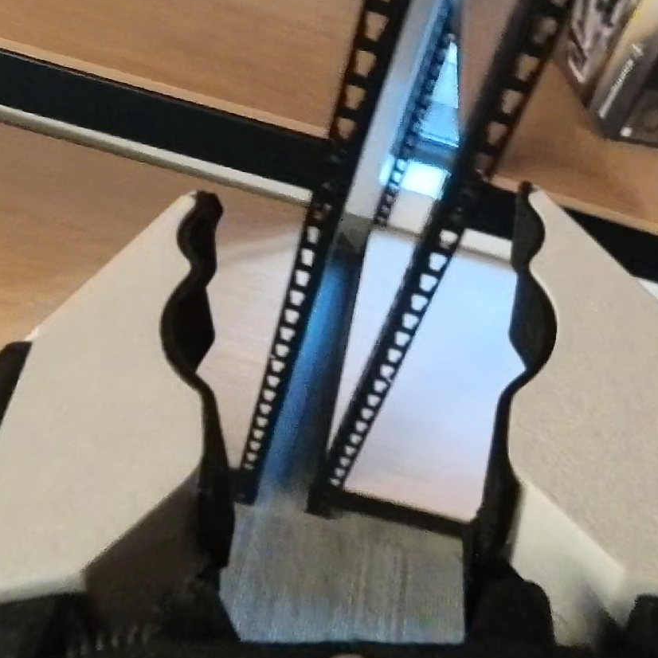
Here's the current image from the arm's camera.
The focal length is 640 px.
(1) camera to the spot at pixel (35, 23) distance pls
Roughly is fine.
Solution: approx. 526 mm
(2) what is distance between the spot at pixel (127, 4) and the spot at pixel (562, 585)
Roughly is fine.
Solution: approx. 646 mm
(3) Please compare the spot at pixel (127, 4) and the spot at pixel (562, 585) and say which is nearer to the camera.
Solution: the spot at pixel (562, 585)
